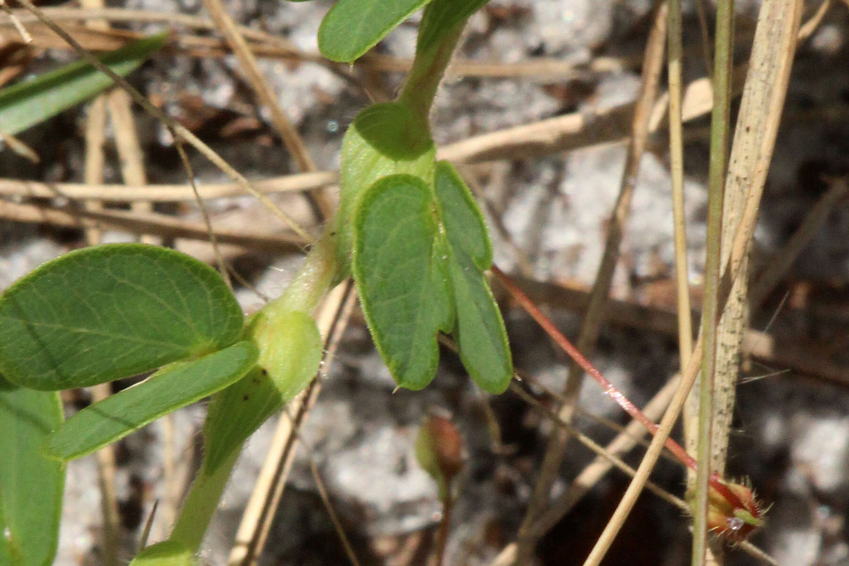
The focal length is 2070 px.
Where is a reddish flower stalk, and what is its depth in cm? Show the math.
Location: (722, 493)
Edge pixels: (492, 270), (760, 526)
Size in pixels = sqrt((760 - 492)^2 + (526 - 270)^2) = 371 px
Actual size ≈ 2.5 cm
Distance from the camera = focal length * actual size / size in pixels = 2070 * 2.5 / 371 = 13.9 cm
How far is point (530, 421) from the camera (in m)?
0.174
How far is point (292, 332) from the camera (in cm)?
13.3
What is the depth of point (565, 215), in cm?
17.5
